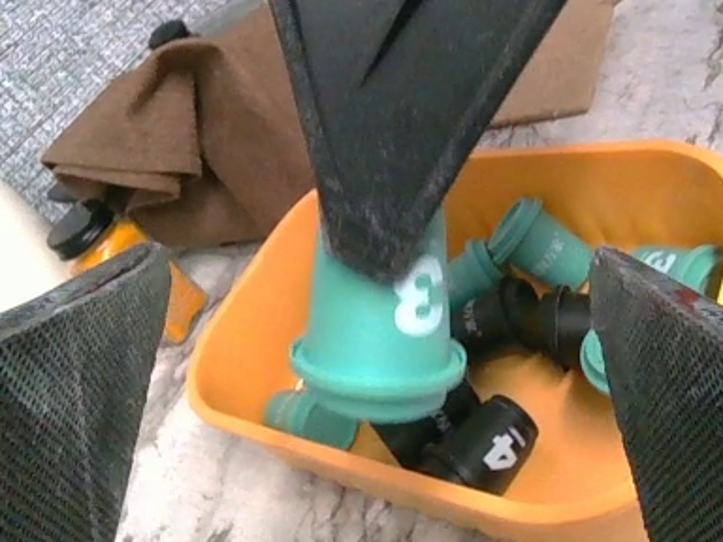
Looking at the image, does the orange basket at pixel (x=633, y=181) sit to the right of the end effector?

Yes

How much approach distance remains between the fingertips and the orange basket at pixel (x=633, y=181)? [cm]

Approximately 11.9 cm

